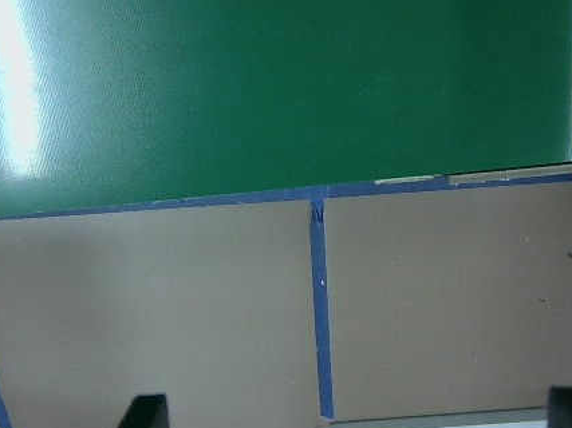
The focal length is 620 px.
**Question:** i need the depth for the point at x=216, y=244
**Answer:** ~43.1 centimetres

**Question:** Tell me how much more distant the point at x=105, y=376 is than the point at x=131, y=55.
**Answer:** ~16.0 centimetres

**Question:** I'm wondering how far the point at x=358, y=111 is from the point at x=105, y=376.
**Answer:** ~28.8 centimetres

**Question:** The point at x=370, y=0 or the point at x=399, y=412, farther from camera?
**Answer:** the point at x=399, y=412

